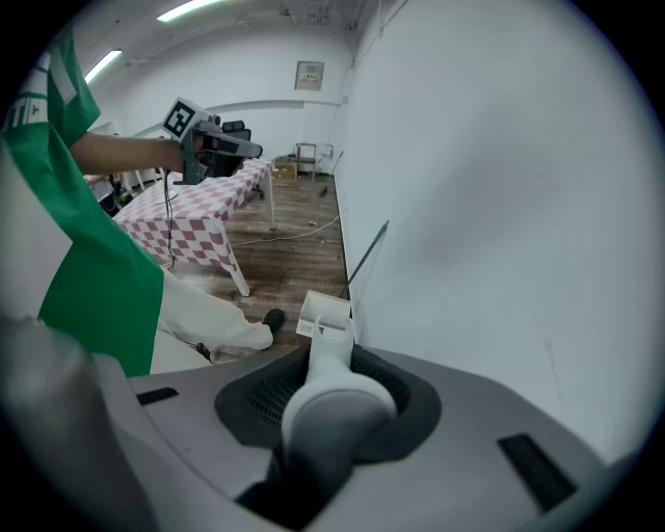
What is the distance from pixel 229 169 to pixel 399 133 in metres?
0.720

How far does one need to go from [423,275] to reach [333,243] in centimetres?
131.8

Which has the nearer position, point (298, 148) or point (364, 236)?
point (364, 236)

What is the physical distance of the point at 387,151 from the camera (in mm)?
681

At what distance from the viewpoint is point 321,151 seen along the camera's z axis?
103.17 inches

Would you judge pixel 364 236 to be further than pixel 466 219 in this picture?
Yes

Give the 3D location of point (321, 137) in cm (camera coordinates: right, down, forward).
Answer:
(-20.0, -248.7, 244.0)

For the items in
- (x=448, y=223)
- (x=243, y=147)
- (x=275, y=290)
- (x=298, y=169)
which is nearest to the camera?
(x=243, y=147)

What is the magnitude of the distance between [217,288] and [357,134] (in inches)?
75.02

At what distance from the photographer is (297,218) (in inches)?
74.87

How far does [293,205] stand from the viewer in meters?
2.107

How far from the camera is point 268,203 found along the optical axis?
1473 mm

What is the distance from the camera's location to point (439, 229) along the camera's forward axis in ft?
1.237

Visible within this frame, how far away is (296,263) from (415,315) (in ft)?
3.818

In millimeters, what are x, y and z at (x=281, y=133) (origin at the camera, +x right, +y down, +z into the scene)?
(-956, -2551, 2316)

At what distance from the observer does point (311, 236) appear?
1712 millimetres

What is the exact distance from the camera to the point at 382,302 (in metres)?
0.686

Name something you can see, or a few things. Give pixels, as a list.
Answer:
- boxy pan [324,316]
